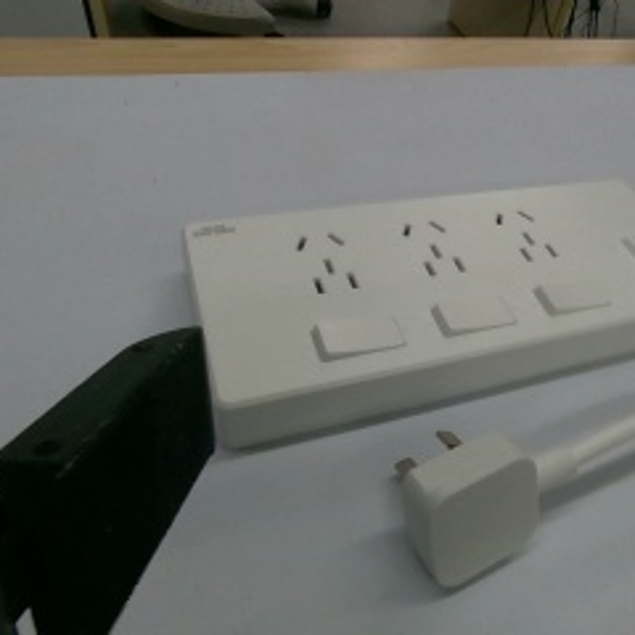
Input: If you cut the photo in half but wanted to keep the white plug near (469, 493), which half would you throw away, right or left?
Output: Left
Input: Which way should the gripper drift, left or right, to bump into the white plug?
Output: Right
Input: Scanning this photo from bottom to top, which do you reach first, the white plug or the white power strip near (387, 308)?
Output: The white plug
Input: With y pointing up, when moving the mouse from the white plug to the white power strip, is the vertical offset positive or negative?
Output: Positive
